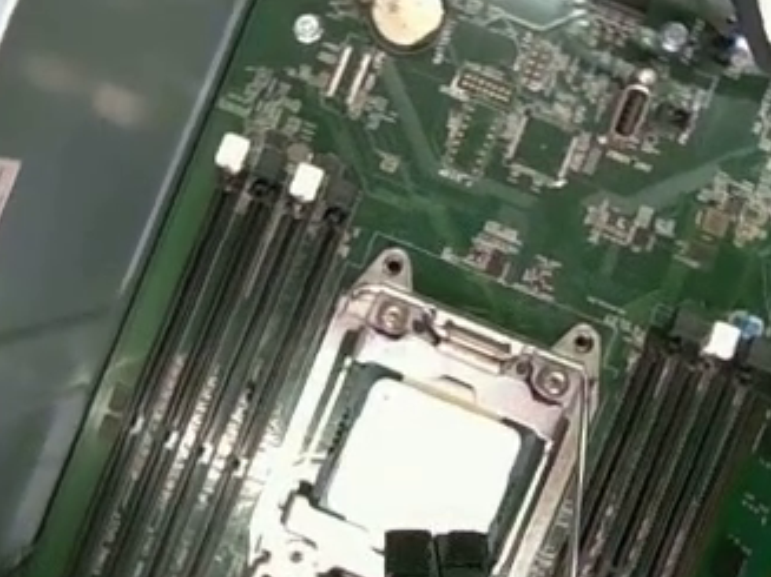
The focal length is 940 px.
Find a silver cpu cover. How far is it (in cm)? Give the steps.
Location: (439, 425)
Edge pixels: (297, 412), (556, 515)
Size in the image = sqrt((556 - 297)^2 + (515 - 412)^2) = 279 px
Physical size: about 7.5 cm
Distance from the camera = focal length * physical size / size in the image = 940 * 7.5 / 279 = 25.3 cm
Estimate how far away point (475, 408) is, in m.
0.25
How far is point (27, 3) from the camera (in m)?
0.11
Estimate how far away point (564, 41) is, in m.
0.26
